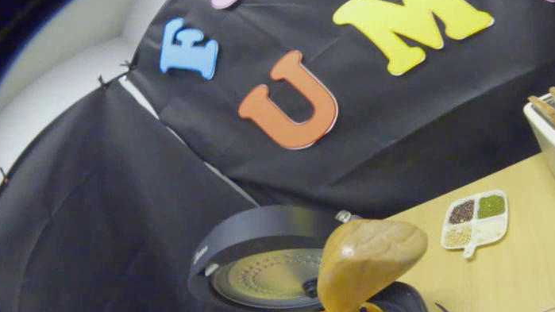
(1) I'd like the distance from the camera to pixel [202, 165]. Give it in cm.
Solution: It's roughly 93.9 cm from the lens.
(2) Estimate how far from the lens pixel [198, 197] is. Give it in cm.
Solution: Around 97.2 cm.
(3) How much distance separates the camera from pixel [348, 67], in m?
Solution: Around 0.682 m.
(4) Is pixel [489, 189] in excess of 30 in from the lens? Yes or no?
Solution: no
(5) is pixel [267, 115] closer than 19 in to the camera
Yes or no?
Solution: no
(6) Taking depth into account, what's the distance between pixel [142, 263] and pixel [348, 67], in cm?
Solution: They're about 127.4 cm apart.
